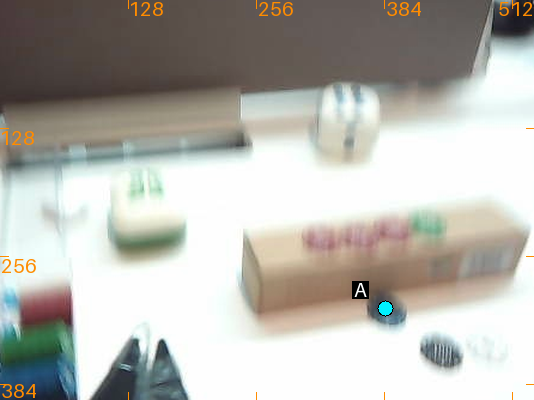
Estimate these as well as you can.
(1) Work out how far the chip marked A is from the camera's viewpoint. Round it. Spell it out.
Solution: Twenty-two inches.
